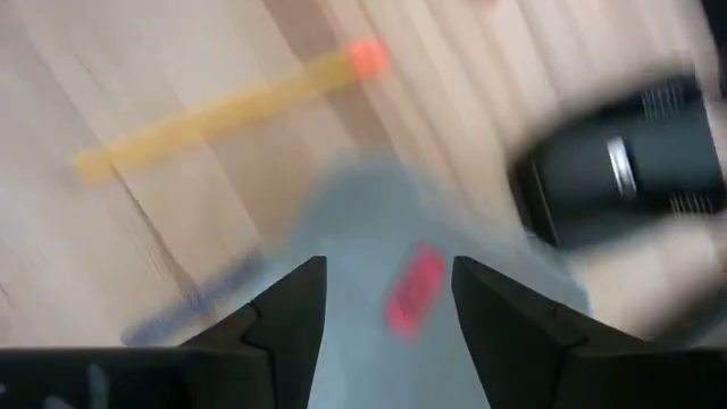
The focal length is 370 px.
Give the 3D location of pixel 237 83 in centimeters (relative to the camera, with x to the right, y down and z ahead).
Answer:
(-6.9, -7.0, 20.4)

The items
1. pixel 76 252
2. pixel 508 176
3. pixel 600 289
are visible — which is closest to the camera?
pixel 76 252

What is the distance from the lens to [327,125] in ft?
0.705

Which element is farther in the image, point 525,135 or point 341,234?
point 525,135

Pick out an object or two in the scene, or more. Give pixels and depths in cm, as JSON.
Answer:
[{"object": "dark blue stick", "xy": [194, 301], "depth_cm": 20.5}, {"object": "red eraser", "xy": [414, 288], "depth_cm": 22.7}]

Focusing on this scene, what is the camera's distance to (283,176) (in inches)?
8.32

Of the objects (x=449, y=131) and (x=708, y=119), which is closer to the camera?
(x=449, y=131)

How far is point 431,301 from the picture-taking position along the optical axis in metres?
0.230

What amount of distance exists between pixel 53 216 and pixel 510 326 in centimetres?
22.4

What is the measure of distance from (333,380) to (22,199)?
0.636ft

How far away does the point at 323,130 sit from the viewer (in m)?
0.215

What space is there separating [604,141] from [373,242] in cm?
16.6

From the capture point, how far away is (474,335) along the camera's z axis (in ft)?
0.301

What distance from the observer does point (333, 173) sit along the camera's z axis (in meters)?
0.217

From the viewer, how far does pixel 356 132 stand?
218mm

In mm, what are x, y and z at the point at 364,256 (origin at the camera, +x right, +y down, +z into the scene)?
(1, 29, 222)

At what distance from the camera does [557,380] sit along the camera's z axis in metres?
0.062
